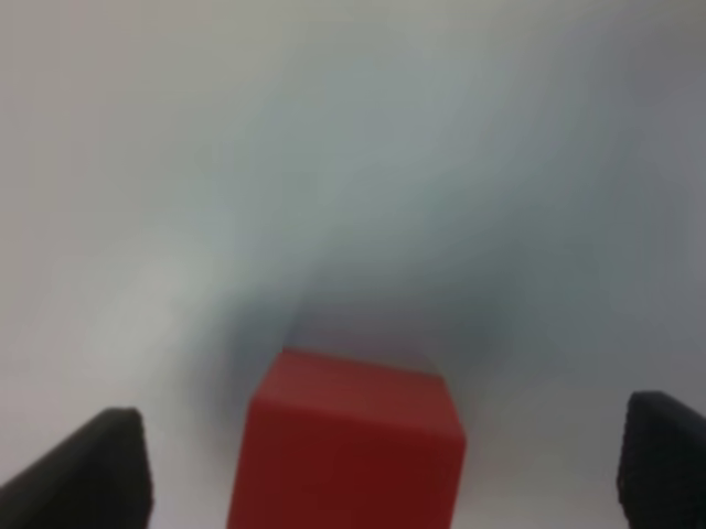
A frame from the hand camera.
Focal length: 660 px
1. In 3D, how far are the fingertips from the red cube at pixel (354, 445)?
0.8 cm.
